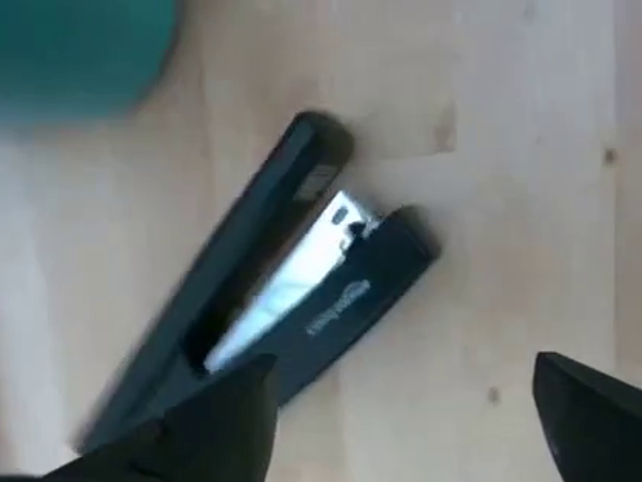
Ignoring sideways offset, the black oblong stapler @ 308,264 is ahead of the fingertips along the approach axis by 5.3 cm.
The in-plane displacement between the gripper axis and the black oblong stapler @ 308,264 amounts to 2.6 cm left and 0.7 cm up.
